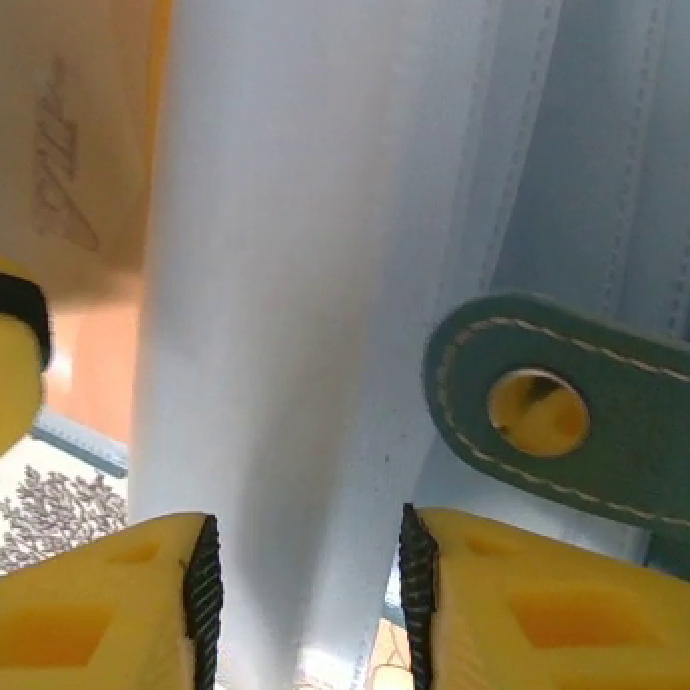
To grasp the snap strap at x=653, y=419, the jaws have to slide right.
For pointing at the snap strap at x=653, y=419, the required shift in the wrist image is up.
